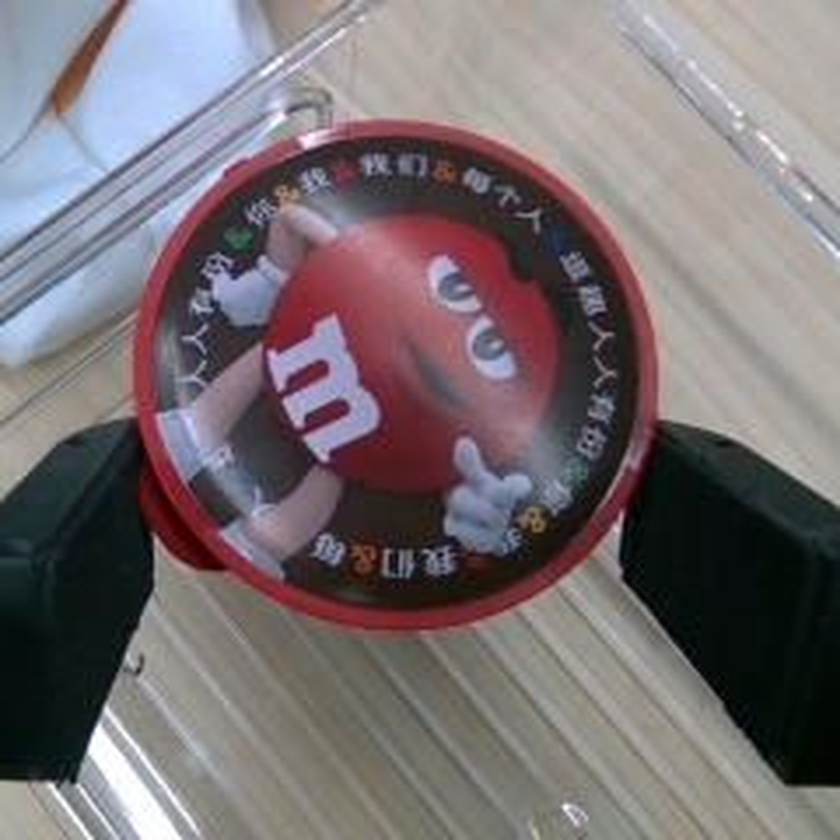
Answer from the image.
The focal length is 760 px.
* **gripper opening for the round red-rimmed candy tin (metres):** 0.055
